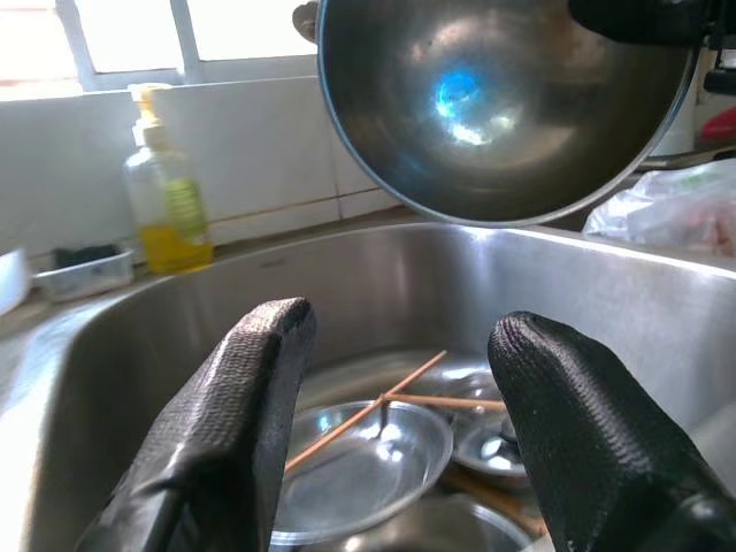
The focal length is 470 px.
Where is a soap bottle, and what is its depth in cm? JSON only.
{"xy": [162, 186], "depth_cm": 47.1}
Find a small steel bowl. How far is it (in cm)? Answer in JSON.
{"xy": [382, 465], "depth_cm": 41.1}
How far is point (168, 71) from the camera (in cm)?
58.2
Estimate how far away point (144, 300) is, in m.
0.45
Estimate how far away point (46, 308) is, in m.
0.42
